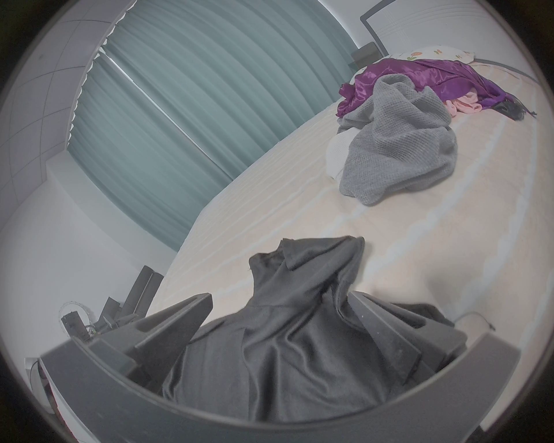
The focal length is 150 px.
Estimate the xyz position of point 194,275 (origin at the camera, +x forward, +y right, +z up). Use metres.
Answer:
(0.415, -0.255, -0.166)

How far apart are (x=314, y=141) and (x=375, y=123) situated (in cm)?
37.1

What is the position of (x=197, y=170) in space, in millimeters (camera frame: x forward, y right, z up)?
(1352, -795, 519)

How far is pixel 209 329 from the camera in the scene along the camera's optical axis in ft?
0.670

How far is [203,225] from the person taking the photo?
80.0cm

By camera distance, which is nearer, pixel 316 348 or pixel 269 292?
pixel 316 348

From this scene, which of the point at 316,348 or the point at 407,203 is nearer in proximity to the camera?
the point at 316,348

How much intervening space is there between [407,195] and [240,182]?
2.801 feet

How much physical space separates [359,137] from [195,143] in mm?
1467

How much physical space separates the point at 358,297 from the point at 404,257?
7.9cm

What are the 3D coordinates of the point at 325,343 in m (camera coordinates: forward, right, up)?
(0.108, 0.044, -0.109)

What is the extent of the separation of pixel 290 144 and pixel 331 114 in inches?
10.13

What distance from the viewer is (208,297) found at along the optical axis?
86 mm

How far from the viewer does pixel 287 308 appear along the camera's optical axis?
0.136 meters

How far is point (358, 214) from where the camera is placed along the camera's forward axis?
17.8cm

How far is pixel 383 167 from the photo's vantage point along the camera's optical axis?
142mm

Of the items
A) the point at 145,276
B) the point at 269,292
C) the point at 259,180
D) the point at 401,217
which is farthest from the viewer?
the point at 145,276

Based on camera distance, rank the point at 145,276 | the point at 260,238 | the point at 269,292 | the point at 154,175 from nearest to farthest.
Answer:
the point at 269,292 → the point at 260,238 → the point at 154,175 → the point at 145,276

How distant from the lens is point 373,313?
0.199 feet

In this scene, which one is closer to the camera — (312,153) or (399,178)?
(399,178)

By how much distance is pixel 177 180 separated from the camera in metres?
1.403

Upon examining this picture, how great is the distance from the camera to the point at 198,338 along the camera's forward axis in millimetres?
209

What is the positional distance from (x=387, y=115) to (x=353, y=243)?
0.520 feet
